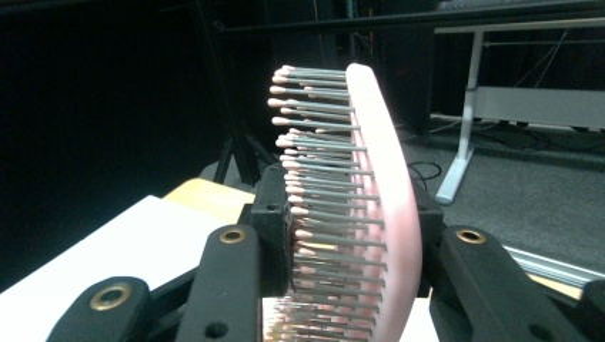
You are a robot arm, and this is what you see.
Question: How far is the hairbrush from where the picture was taken? I need it in meters. Write "None" for anything that's not in the picture.
Answer: 0.07 metres

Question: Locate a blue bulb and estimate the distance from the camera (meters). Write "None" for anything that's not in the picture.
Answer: None

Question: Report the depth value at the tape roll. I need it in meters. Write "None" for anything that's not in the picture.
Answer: None

